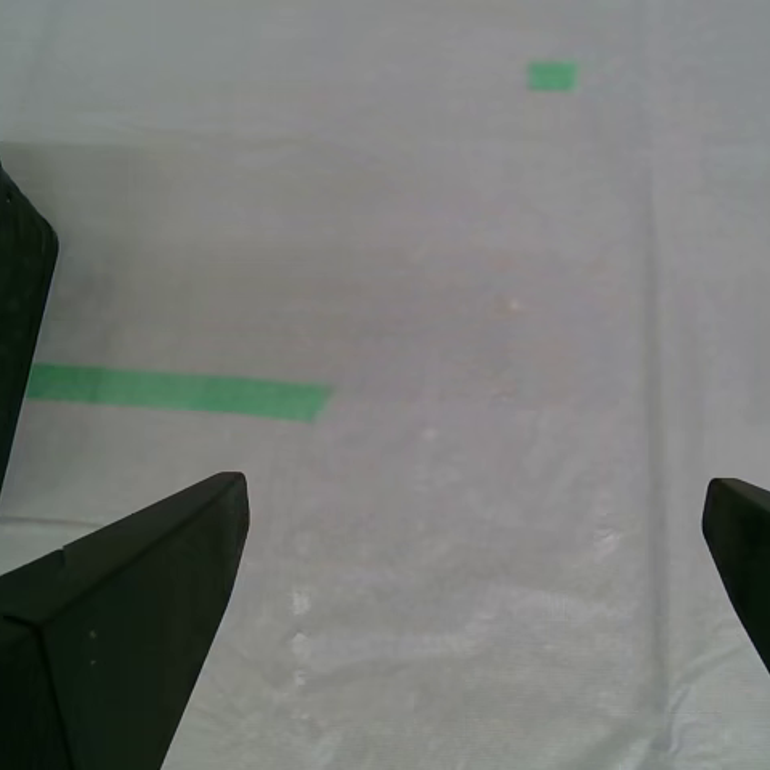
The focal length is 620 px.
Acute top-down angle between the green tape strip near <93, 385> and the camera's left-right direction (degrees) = 6 deg
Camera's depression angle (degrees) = 73 deg
